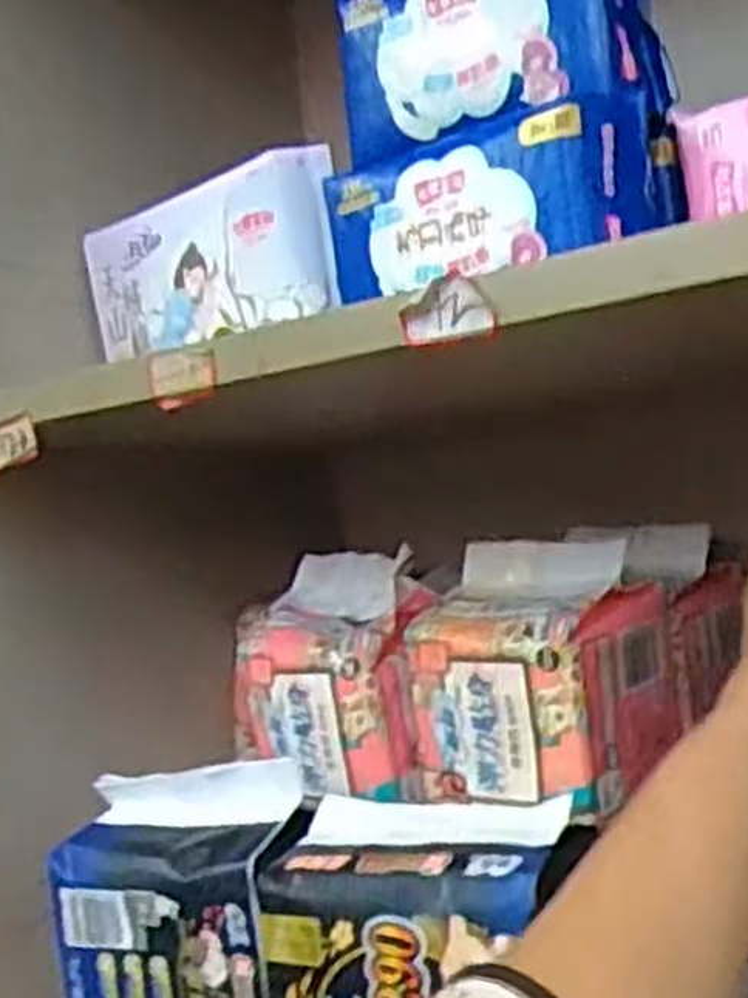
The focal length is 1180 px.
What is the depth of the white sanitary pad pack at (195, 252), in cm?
56.0
